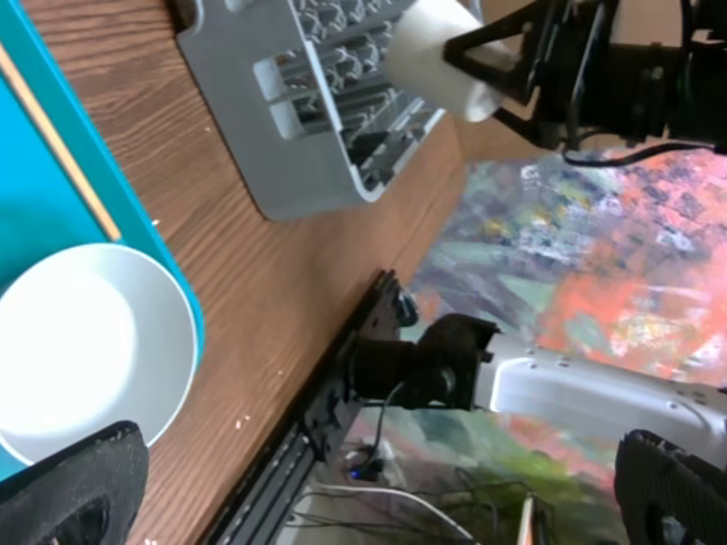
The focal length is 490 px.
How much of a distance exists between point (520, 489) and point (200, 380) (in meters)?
1.260

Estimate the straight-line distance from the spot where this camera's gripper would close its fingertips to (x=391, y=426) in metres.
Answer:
1.479

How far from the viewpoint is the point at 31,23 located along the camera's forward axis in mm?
274

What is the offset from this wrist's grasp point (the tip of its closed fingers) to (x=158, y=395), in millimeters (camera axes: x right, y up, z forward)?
(-131, -43, 216)

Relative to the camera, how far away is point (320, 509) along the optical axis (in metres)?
1.575

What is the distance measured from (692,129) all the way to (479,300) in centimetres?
84.8

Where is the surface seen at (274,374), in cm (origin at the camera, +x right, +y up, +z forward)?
(-8.1, -9.4, 45.6)

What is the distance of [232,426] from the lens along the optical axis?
41.0 cm

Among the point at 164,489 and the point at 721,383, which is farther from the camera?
the point at 721,383

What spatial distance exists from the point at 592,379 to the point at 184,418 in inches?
12.64

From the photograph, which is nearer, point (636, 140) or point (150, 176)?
point (636, 140)

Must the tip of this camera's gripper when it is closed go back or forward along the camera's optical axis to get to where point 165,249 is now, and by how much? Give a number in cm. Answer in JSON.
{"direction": "forward", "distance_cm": 24.8}

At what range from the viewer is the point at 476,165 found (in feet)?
3.083

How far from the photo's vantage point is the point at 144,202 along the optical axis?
34.8 cm

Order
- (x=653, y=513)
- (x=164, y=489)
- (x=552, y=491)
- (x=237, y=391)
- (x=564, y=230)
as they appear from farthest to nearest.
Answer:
(x=552, y=491) → (x=564, y=230) → (x=237, y=391) → (x=164, y=489) → (x=653, y=513)

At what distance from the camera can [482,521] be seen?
1.370 m

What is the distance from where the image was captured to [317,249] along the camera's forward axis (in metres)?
0.520

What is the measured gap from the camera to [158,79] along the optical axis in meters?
0.362

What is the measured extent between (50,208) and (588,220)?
88.1 cm

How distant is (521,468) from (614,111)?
1.269m

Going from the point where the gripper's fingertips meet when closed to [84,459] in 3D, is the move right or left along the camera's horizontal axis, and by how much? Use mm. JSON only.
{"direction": "left", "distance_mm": 46}

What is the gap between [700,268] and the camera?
0.894 meters

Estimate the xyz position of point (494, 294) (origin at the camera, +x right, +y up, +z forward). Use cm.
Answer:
(29.6, -4.9, 109.8)

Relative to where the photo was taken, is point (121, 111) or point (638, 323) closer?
point (121, 111)

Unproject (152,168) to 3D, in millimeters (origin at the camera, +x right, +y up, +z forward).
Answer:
(-150, 74, 355)

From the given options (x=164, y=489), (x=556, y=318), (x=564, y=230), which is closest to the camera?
(x=164, y=489)

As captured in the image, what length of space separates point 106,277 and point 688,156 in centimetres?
88.6
